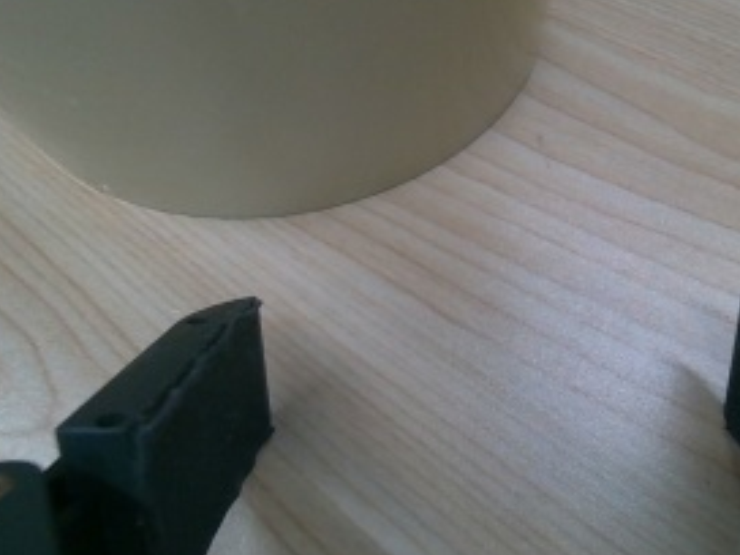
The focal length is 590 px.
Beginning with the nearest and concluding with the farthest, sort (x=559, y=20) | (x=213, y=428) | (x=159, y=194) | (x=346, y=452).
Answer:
(x=213, y=428) → (x=346, y=452) → (x=159, y=194) → (x=559, y=20)

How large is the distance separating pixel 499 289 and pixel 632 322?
25mm

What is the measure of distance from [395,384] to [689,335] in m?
0.05

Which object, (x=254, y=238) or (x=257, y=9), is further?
(x=254, y=238)

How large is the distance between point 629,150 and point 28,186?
130 mm

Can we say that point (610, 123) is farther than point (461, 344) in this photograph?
Yes

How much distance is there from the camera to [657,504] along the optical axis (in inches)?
3.48

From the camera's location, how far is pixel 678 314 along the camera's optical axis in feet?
0.34

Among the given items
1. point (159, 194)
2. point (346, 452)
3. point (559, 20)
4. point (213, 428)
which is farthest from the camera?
point (559, 20)

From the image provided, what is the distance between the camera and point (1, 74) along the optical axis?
0.339 feet

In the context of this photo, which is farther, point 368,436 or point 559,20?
point 559,20

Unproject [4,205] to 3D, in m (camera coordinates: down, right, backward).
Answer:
(-0.015, -0.076, -0.135)

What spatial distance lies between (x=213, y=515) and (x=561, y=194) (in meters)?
0.09

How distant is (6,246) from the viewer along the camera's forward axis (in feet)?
0.42

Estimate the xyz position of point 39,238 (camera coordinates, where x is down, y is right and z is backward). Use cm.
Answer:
(-0.8, -6.6, -12.9)

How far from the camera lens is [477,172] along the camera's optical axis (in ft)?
0.41

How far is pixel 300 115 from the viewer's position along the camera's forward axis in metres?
0.10

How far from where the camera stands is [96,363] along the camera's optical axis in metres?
0.11

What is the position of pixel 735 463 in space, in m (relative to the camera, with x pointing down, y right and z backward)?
(0.031, 0.060, -0.090)

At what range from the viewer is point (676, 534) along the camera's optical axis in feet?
0.28

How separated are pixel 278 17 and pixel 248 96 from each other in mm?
15

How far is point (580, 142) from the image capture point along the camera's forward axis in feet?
0.41
